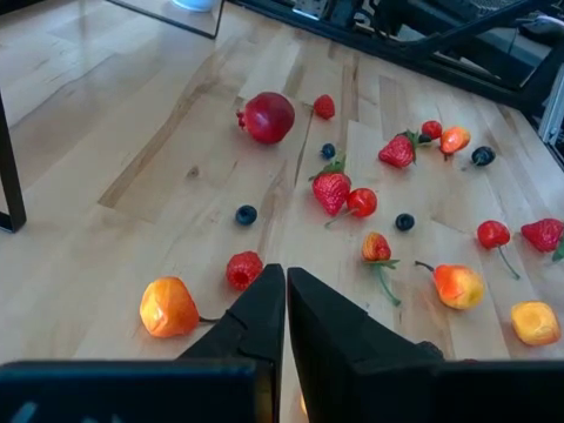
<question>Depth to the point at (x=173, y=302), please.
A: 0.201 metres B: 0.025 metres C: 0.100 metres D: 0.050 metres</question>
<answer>A</answer>
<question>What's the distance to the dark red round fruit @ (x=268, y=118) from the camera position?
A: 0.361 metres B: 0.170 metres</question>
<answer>A</answer>
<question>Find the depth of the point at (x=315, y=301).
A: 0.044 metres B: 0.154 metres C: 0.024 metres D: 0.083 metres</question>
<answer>D</answer>
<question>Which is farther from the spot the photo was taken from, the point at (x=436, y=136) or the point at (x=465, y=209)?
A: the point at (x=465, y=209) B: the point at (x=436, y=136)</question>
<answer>B</answer>
